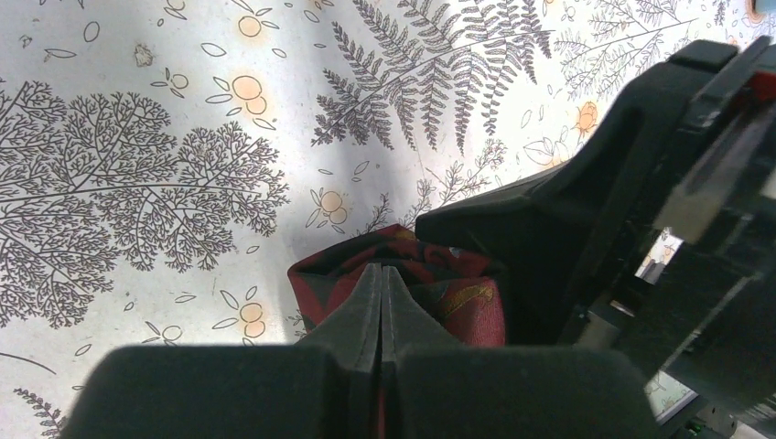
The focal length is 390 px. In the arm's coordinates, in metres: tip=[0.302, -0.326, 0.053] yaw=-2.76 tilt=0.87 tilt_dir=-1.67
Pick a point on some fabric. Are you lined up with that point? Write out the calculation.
Fabric: at (318, 276)
Where the gripper would land, going straight down: (346, 255)
Error right in the image ≈ -0.017 m
Error up in the image ≈ -0.006 m
Image right, in the arm's axes = (cos(yaw), sin(yaw)) = (cos(-2.76), sin(-2.76)) = (-0.928, -0.372)
Image up, in the arm's axes = (-sin(yaw), cos(yaw)) = (0.372, -0.928)
Move = error right × image right + error up × image up = -0.017 × (-0.928, -0.372) + (-0.006) × (0.372, -0.928) = (0.014, 0.012) m
Target = tip + move = (0.302, -0.326) + (0.014, 0.012) = (0.316, -0.314) m
Distance to move = √(0.014² + 0.012²) = 0.018 m
Lined up (within 0.02 m)? 0.018 < 0.02, so yes
